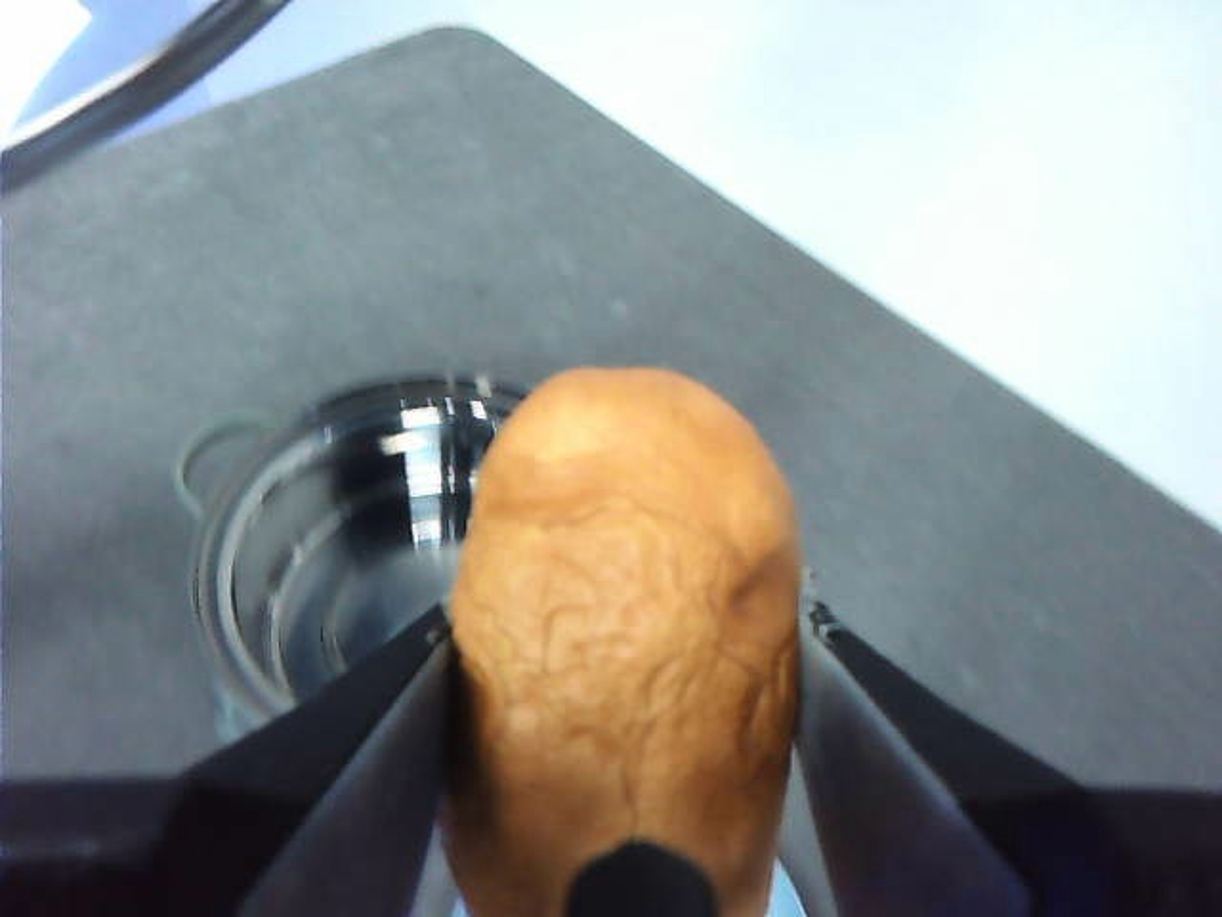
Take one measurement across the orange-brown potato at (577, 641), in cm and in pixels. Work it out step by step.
True size ~ 4.7 cm
Opposite edges: (452, 638), (801, 648)
Apparent size = sqrt((801 - 452)**2 + (648 - 638)**2) = 349 px
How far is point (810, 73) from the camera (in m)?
0.75
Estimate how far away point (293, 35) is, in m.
1.03
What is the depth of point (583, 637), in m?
0.10
